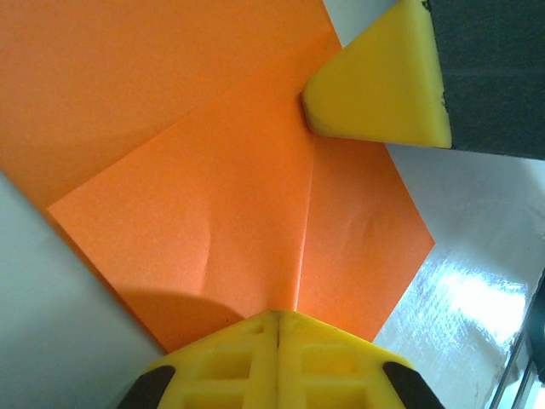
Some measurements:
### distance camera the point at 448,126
around 0.075 meters

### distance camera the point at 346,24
around 0.114 meters

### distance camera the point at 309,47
around 0.104 meters

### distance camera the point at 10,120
around 0.060 meters

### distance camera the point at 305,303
around 0.102 meters

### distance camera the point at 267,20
around 0.094 meters

